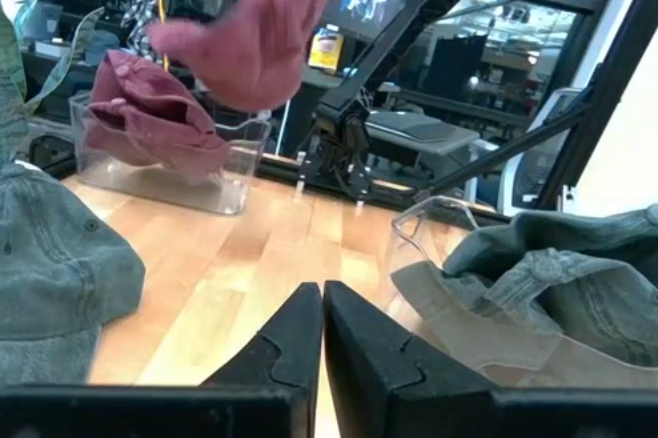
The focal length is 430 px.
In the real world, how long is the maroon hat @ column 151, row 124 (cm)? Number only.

19

